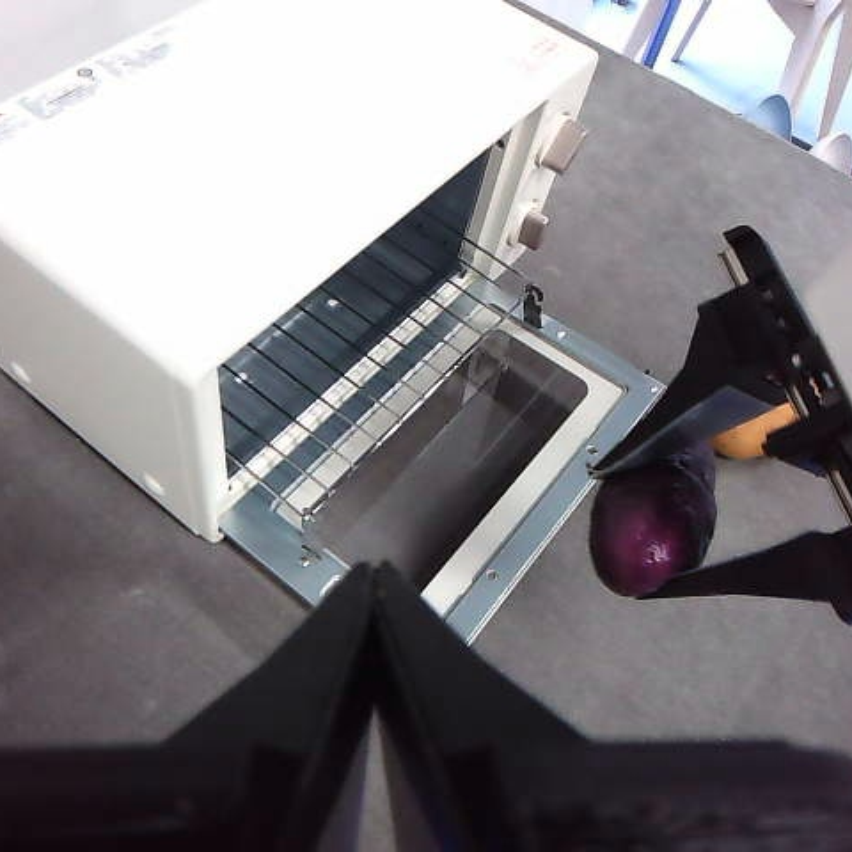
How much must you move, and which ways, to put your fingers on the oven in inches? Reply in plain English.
I'd say 3.9 inches left, 2.1 inches up and 13.1 inches forward.

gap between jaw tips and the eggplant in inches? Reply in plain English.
I estimate 8.4 inches.

